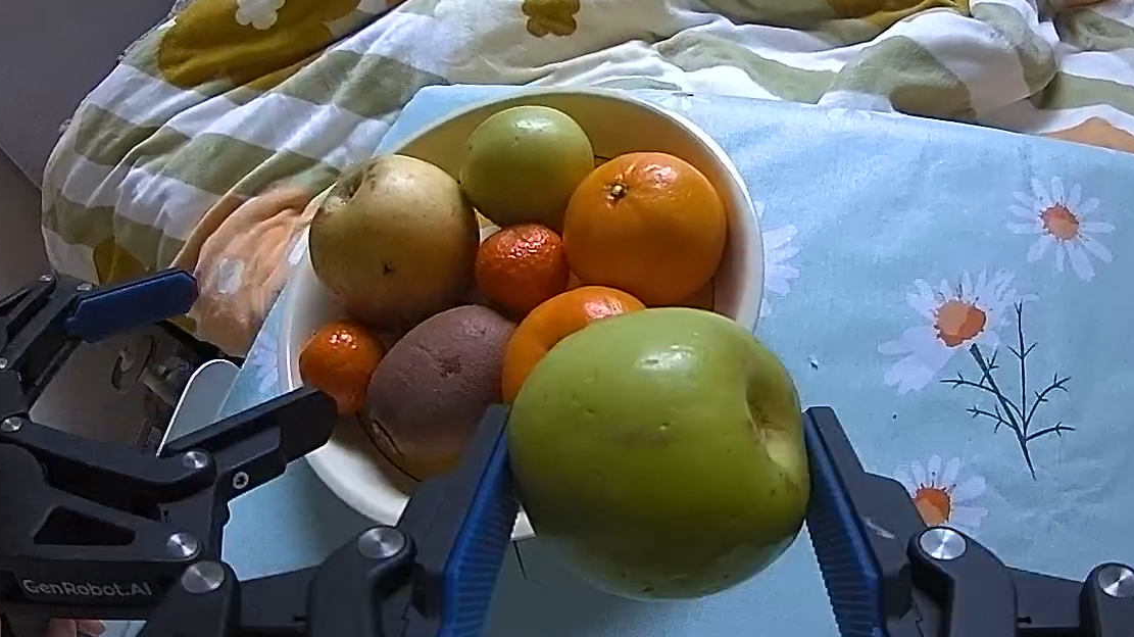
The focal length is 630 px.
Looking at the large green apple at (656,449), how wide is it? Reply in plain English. Probably around 1.9 inches.
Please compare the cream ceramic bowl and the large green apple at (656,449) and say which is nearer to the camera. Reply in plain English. The closer one is the large green apple.
